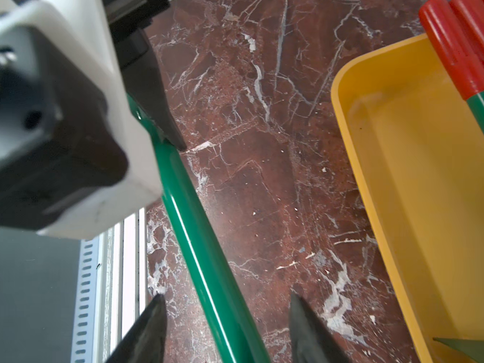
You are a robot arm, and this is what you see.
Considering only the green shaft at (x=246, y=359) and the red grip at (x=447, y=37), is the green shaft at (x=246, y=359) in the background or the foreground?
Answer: the foreground
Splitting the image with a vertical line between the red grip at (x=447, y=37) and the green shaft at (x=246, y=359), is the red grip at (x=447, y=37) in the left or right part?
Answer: right
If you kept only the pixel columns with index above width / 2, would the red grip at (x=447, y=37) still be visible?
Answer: yes
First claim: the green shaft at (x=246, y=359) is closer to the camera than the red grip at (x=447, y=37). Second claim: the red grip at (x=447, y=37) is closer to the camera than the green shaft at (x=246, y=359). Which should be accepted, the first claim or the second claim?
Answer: the first claim
